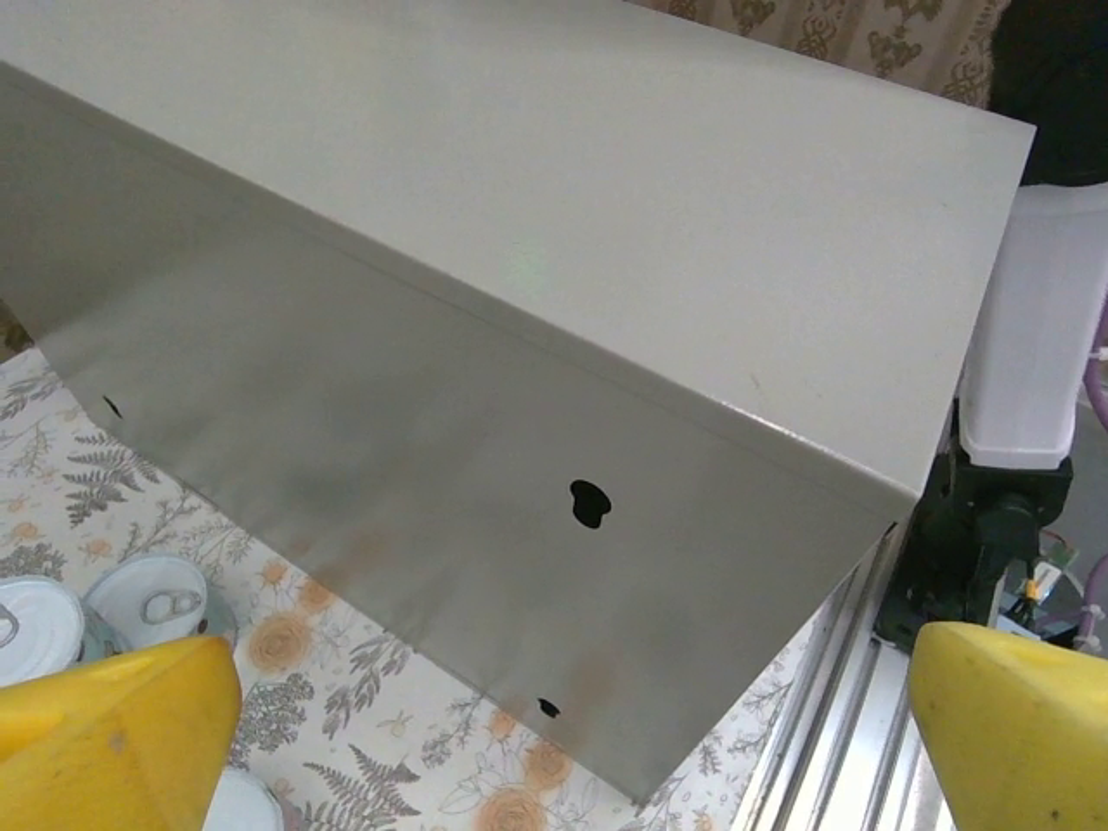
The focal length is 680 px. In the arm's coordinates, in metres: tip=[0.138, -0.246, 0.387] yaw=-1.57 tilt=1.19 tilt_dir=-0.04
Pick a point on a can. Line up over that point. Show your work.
Can: at (156, 598)
Spot straight below the gripper: (562, 717)
Gap right in the picture ≈ -0.230 m
Gap up in the picture ≈ 0.158 m
Picture right, in the arm's axes = (cos(yaw), sin(yaw)) = (cos(-1.57), sin(-1.57)) = (0.001, -1.000)
Picture up, in the arm's axes = (-sin(yaw), cos(yaw)) = (1.000, 0.001)
Move = gap right × picture right + gap up × picture up = -0.230 × (0.001, -1.000) + 0.158 × (1.000, 0.001) = (0.158, 0.230) m
New position = tip + move = (0.138, -0.246) + (0.158, 0.230) = (0.296, -0.016) m
Length of the move = √(0.158² + 0.230²) = 0.279 m
Lined up before the move (within 0.02 m)? 0.279 ≥ 0.02, so no
